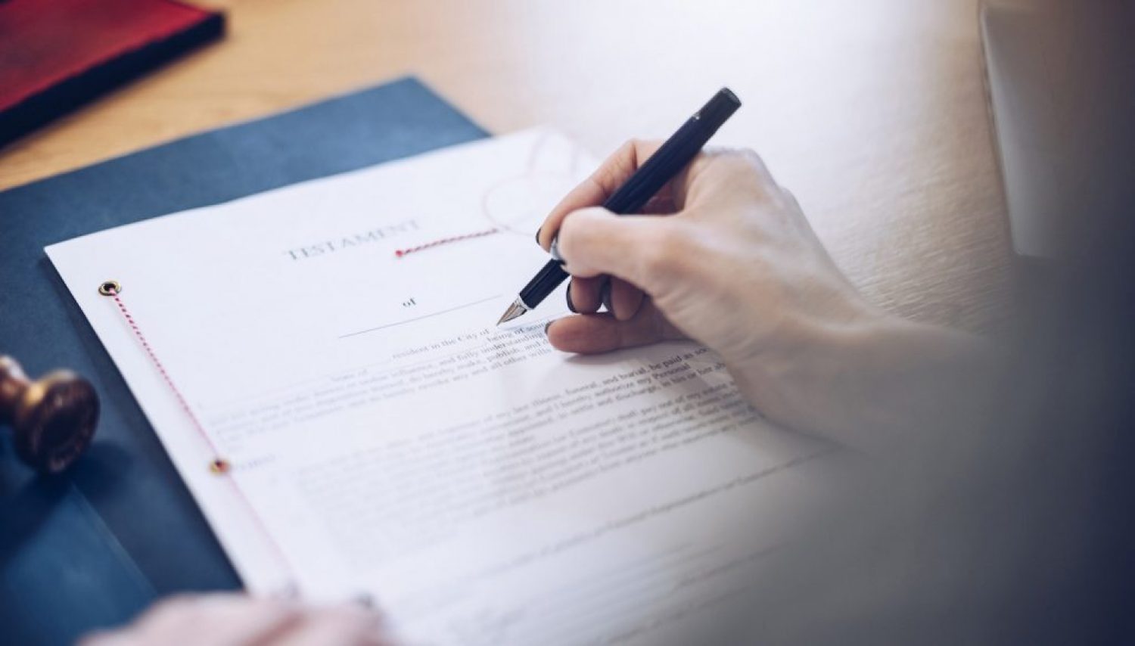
Q1. Planning a pinch grasp on the white paper at (433, 408): how wide is it?
A: 17 centimetres B: 45 centimetres C: 28 centimetres D: 11 centimetres
A1. A

Q2. In the actual world, the white paper at (433, 408) is how far from the black pen at (638, 190)?
A: 5 centimetres B: 11 centimetres
A2. B

Q3. Give an estimate of the overall length of the black pen at (638, 190).
A: 23 centimetres B: 12 centimetres
A3. B

Q4. Tell me the width of the black pen at (638, 190) in the real world. A rough figure will do.
A4. 1 centimetre

Q5. Estimate depth: the black pen at (638, 190).
A: 29 centimetres B: 61 centimetres
A5. B

